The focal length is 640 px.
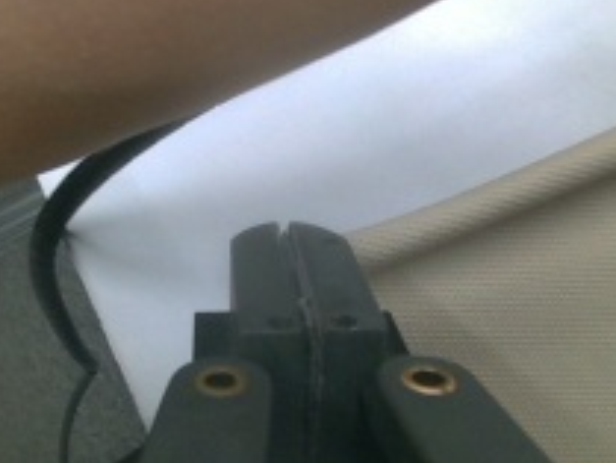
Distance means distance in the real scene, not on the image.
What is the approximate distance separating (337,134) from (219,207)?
0.189 feet

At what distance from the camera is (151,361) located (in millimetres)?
199

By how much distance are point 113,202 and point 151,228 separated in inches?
0.86

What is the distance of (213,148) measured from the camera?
0.257 metres

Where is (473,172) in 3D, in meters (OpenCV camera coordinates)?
(0.059, -0.021, 0.242)

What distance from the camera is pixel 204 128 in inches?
10.42

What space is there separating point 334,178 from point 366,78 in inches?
2.36

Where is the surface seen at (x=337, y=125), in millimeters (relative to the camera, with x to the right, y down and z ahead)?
(11, -43, 262)

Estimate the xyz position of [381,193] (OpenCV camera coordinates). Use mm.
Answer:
(26, -14, 237)

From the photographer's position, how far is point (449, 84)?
10.77 inches

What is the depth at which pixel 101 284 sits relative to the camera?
0.715 ft

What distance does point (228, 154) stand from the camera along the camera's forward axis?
0.254 m

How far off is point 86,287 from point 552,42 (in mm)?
217

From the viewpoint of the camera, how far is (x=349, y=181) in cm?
24.2

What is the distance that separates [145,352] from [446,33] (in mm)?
194

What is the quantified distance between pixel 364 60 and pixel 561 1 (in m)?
0.096

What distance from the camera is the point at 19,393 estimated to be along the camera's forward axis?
980mm

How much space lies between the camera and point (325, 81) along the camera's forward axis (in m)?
0.279
